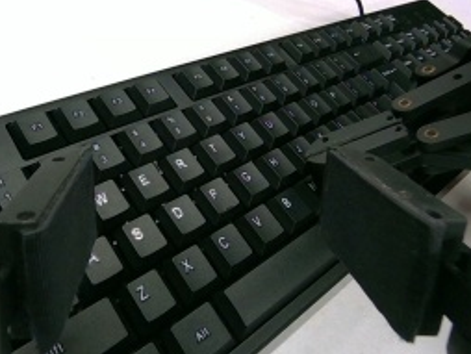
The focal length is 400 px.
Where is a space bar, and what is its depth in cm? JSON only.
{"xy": [264, 290], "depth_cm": 15.0}
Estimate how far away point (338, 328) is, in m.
0.168
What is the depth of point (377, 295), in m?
0.080
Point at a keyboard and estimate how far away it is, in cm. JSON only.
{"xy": [212, 262], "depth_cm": 15.4}
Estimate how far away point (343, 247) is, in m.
0.089
